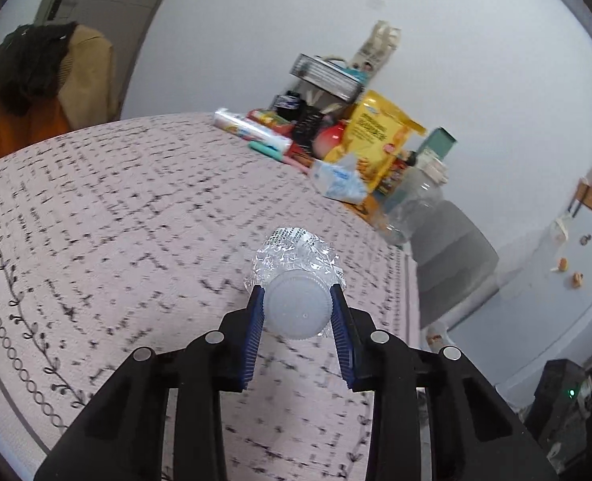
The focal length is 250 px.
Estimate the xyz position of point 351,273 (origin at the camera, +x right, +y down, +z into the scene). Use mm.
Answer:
(90, 54, 394)

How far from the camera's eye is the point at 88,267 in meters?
0.171

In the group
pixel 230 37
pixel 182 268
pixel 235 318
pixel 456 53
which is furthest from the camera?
pixel 230 37

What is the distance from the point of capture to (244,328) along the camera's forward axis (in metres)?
0.086

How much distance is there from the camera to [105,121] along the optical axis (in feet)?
1.443

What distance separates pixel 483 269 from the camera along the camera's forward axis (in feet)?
2.004

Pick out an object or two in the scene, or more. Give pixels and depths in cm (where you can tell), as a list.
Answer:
- pink patterned tablecloth (117, 222): 22.2 cm
- crushed clear plastic bottle (295, 264)

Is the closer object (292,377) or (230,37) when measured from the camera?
(292,377)

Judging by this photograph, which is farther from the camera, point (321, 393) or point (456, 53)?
point (456, 53)

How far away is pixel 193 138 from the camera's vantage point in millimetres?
437

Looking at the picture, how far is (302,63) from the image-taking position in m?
0.736

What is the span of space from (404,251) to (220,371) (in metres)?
0.609

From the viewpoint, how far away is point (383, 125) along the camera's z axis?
63.1cm

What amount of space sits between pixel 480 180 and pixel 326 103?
2.360 feet

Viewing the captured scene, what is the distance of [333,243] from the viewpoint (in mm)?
428

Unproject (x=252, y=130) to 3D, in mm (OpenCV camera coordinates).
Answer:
(-104, -262, 538)

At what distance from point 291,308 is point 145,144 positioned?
400mm

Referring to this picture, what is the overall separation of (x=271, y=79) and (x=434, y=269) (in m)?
1.046
